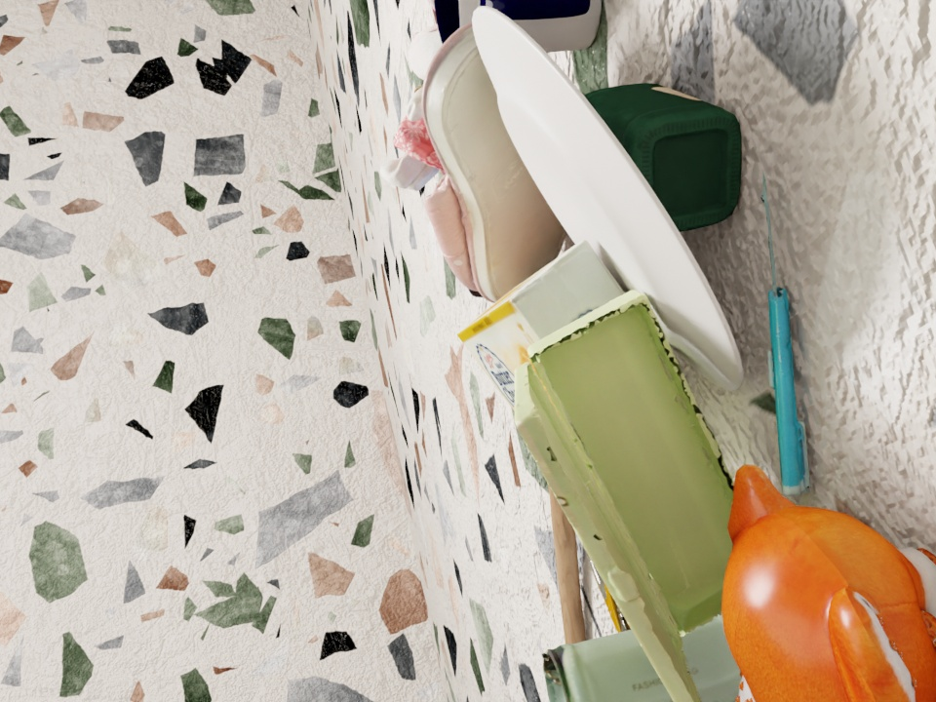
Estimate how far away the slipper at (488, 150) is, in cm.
64.6
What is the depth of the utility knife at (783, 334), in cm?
43.7
